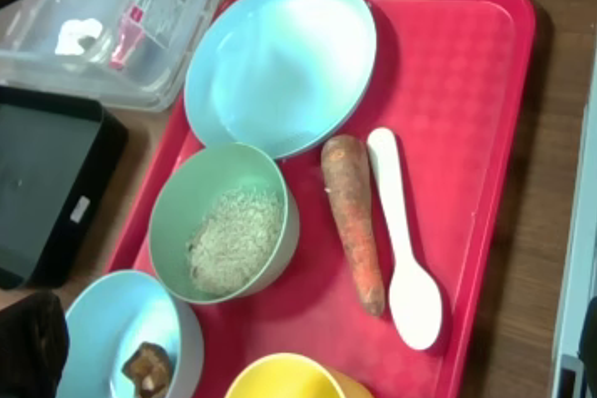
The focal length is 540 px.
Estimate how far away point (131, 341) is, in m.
0.42
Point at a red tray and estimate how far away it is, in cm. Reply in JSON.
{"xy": [454, 22], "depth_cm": 43.6}
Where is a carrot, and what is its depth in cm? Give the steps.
Position in the image: (346, 164)
Edge pixels: (341, 135), (362, 306)
Apparent size = √((362 - 341)² + (306 - 135)²) = 172 px
True size ≈ 11.9 cm
Distance from the camera = focal length × true size / apparent size = 540 × 11.9 / 172 = 37.4 cm
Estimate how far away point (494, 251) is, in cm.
35.3
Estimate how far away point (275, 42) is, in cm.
50.2
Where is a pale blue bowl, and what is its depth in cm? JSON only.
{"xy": [283, 61], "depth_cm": 48.9}
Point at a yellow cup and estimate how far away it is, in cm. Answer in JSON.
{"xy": [286, 390], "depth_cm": 31.1}
